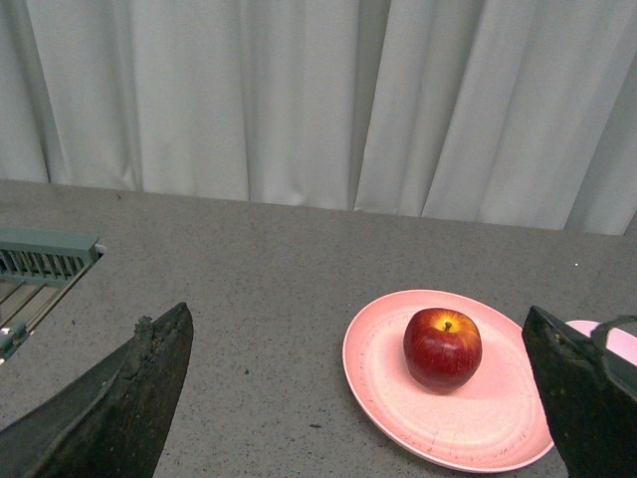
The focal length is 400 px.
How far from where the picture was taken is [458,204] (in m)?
0.72

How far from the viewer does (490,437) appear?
372 mm

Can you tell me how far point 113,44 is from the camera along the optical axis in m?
0.65

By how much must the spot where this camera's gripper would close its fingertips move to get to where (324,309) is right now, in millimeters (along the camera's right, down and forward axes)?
(-1, 65, 419)

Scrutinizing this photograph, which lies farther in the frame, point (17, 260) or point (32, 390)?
point (17, 260)

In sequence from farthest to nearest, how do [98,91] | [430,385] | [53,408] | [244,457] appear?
1. [98,91]
2. [430,385]
3. [244,457]
4. [53,408]

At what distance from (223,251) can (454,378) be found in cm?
38.5

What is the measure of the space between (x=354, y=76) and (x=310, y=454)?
1.740ft

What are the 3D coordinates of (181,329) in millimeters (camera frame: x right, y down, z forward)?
(-31, 19, 91)

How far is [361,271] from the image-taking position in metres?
0.59

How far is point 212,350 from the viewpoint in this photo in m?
0.45

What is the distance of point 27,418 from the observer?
0.206ft

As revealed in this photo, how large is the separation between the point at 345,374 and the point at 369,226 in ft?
1.16

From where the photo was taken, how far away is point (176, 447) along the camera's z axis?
1.169ft

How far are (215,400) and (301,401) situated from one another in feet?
0.28

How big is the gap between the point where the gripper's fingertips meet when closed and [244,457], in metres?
0.31

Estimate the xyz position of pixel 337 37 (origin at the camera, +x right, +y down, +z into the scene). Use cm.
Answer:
(3.0, -31.1, 59.0)

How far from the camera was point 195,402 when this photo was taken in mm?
396

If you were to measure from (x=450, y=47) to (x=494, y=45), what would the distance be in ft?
0.20

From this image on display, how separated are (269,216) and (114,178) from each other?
1.054 ft

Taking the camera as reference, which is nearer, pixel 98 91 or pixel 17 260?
pixel 17 260

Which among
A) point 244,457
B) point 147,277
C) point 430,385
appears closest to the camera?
point 244,457

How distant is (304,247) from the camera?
64.0 cm

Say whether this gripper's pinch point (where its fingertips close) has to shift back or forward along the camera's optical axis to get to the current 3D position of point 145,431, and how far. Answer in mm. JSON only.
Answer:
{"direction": "back", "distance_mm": 24}

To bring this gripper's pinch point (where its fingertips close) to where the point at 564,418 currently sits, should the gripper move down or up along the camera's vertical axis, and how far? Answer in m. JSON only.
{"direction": "down", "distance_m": 0.019}

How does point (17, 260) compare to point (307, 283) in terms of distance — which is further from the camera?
point (17, 260)

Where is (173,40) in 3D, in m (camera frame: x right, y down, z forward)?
(-0.226, -0.322, 0.619)
